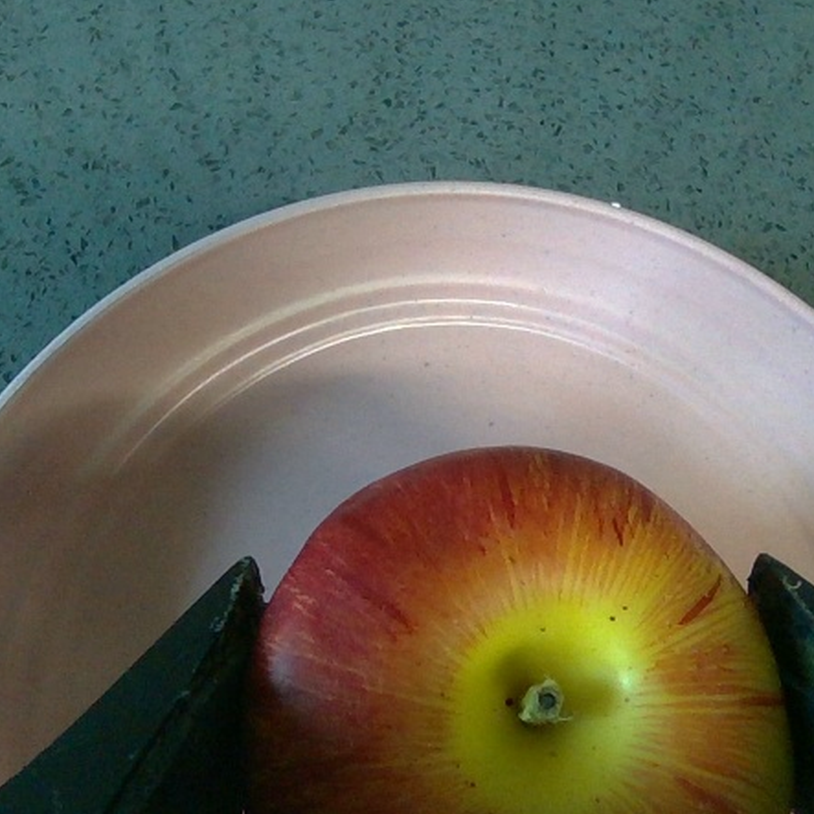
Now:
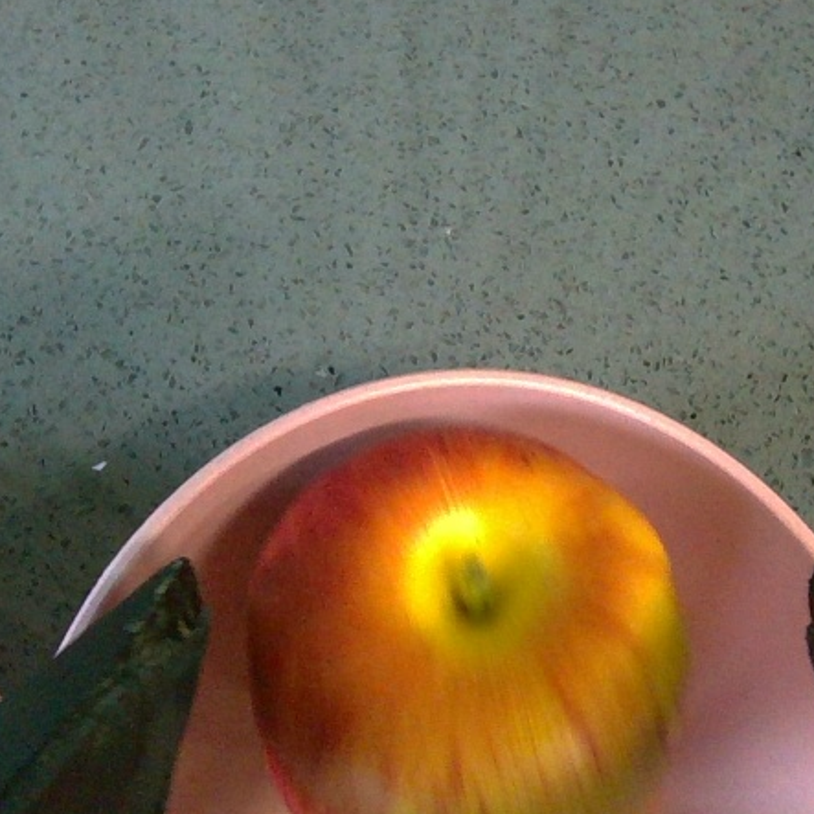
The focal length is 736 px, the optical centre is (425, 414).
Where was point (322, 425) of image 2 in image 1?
moved
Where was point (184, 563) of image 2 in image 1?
on the gripper
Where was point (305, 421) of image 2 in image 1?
moved
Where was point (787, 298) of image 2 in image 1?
out of view
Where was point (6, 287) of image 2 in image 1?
[775, 121]
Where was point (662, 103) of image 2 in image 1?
out of view
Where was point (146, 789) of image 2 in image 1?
on the gripper
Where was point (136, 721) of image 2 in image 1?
on the gripper
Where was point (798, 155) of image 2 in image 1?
out of view
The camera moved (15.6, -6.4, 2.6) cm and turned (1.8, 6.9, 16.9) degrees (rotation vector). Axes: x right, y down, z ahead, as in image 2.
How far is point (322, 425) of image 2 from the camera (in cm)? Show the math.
In image 1: it moved, so can't triangulate
Estimated depth ≈ 11.7 cm
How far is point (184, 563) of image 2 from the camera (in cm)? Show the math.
In image 1: it moves with the camera, so can't triangulate
Estimated depth ≈ 9.2 cm
